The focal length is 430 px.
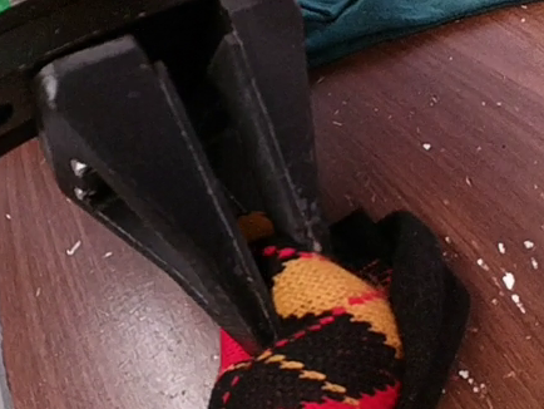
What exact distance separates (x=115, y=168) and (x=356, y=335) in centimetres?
5.7

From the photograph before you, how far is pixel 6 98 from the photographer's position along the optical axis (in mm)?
68

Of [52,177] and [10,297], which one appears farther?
[52,177]

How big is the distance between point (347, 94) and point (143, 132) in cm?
12.6

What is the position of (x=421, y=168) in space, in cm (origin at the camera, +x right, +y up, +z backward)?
(5.5, 1.4, -15.1)

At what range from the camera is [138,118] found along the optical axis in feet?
0.247

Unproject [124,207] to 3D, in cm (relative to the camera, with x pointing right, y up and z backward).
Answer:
(-4.1, -0.1, -11.5)

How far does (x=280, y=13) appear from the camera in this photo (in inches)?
3.68

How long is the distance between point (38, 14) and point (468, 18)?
0.204 meters

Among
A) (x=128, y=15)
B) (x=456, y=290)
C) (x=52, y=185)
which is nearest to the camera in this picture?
(x=128, y=15)

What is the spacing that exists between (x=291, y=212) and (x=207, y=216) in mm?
21

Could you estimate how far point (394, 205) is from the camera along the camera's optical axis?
145 mm

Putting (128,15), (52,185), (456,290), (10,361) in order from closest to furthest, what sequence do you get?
(128,15)
(456,290)
(10,361)
(52,185)

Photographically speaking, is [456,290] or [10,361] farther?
[10,361]

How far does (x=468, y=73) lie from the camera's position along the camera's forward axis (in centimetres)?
17.2

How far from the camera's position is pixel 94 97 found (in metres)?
0.071

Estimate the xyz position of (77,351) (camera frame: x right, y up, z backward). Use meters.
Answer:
(-0.076, -0.056, -0.146)

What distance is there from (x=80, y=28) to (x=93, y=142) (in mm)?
23

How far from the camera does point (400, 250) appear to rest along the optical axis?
0.375ft

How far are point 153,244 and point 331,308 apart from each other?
0.053m

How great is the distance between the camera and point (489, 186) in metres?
0.139

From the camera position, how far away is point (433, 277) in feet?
0.350

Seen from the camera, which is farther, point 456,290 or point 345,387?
point 456,290
